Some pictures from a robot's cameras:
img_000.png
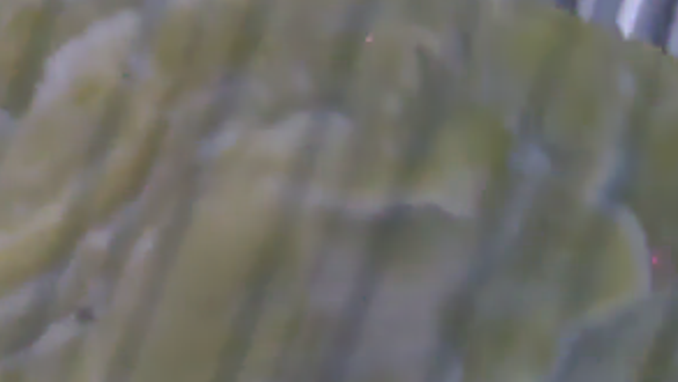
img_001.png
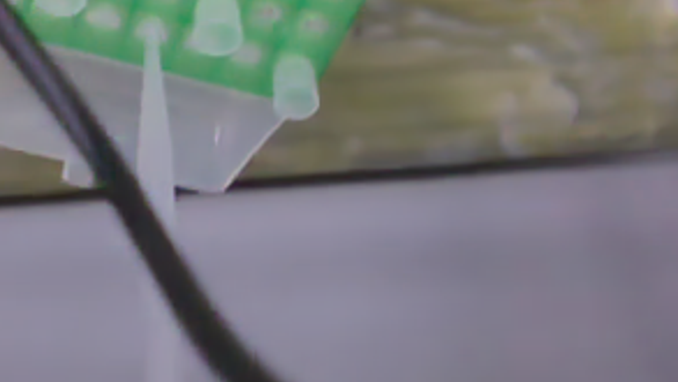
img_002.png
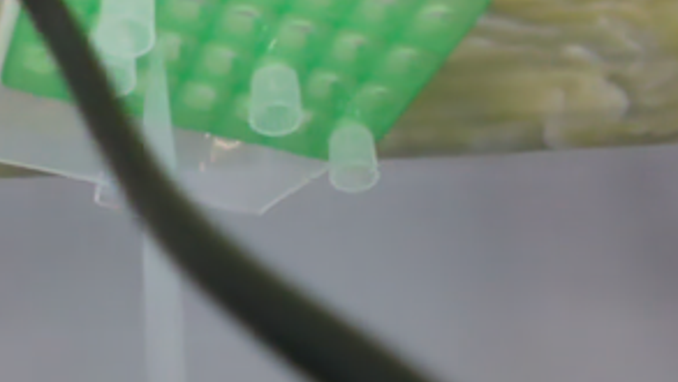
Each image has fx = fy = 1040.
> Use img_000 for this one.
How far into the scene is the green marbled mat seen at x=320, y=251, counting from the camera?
The green marbled mat seen at x=320, y=251 sits about 42.2 cm away.
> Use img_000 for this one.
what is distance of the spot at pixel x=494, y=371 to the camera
Depth: 42.8 cm.
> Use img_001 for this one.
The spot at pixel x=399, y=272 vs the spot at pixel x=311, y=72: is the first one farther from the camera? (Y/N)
Y
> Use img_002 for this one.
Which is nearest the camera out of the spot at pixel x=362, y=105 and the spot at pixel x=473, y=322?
The spot at pixel x=362, y=105 is closer.
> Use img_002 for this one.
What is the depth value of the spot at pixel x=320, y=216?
Approximately 70.4 cm.
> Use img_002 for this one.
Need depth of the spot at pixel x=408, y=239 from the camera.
I'd say 70.6 cm.
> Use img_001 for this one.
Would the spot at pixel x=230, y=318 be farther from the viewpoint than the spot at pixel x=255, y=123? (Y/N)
Y
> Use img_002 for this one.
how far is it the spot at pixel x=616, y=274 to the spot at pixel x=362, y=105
Around 43.1 cm.
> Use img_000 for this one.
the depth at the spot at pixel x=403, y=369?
Close to 42.3 cm.
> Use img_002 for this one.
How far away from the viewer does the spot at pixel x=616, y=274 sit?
71.0 cm, roughly.
